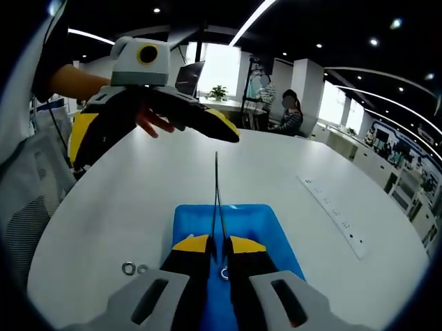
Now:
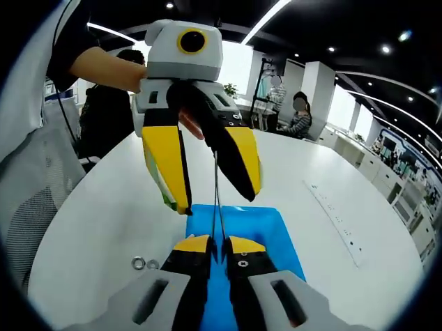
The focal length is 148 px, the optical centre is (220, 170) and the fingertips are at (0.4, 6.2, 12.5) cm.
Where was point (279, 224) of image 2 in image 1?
[273, 220]
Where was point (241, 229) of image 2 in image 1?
[234, 227]
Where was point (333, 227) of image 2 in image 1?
[331, 221]
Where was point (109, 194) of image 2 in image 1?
[99, 199]
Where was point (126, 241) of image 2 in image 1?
[116, 246]
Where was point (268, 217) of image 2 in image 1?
[259, 213]
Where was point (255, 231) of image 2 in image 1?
[248, 229]
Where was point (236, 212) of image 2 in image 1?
[229, 210]
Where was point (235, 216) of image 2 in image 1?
[228, 214]
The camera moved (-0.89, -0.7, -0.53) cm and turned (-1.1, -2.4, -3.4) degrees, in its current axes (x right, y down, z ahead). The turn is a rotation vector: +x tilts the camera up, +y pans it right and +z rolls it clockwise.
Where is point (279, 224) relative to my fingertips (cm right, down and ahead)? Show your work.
In image 1: (273, 220)
Lens distortion: small
Corrected for the turn = (273, 220) rotated by (1.1, 2.4, 3.4) degrees = (277, 221)
Parallax in y = 221 − 224 = -3 px, too small to triangulate
Estimated depth ≈ 17.4 cm
Right of the camera ≈ 7.9 cm
Down from the camera ≈ 7.1 cm
From the fingertips = (right, down, depth) − fingertips = (7.9, 7.1, 17.4) − (0.4, 6.2, 12.5) = (7.5, 0.9, 4.9) cm
Would the fingertips close on that exact spot? no
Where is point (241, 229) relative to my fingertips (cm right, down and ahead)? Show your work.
In image 1: (234, 227)
Lens distortion: small
Corrected for the turn = (234, 227) rotated by (1.1, 2.4, 3.4) degrees = (237, 225)
Parallax in x = 237 − 241 = -4 px, too small to triangulate
Estimated depth ≈ 20.2 cm
Right of the camera ≈ 3.1 cm
Down from the camera ≈ 8.7 cm
From the fingertips = (right, down, depth) − fingertips = (3.1, 8.7, 20.2) − (0.4, 6.2, 12.5) = (2.7, 2.5, 7.7) cm
Would the fingertips close on that exact spot? no
